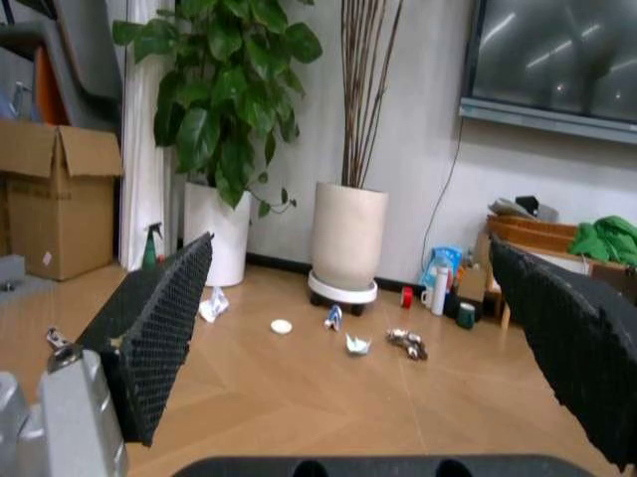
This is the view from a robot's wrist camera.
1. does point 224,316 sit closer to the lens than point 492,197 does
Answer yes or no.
Yes.
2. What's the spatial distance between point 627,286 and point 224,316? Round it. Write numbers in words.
Two hundred five centimetres.
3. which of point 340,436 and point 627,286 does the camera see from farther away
Point 627,286.
